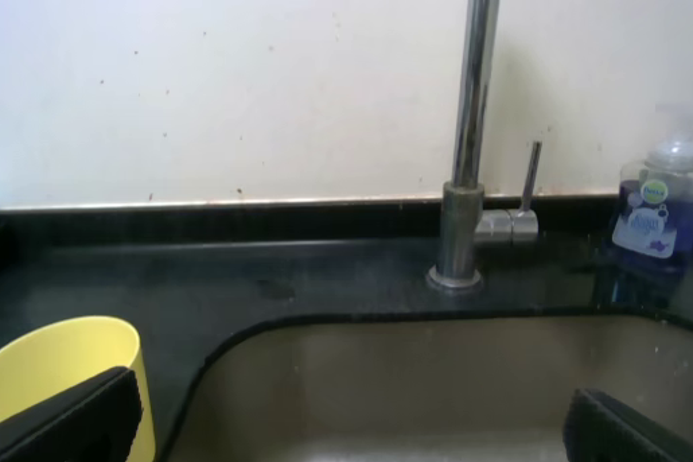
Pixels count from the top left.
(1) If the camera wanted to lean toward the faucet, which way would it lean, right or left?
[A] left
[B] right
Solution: B
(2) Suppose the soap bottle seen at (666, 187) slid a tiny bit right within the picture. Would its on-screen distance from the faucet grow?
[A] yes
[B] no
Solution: A
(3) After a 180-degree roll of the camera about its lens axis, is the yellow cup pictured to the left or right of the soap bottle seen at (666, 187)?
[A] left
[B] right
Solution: B
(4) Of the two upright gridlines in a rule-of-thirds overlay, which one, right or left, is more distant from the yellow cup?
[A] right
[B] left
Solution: A
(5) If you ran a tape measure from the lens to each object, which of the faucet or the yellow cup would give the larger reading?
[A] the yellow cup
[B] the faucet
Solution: B
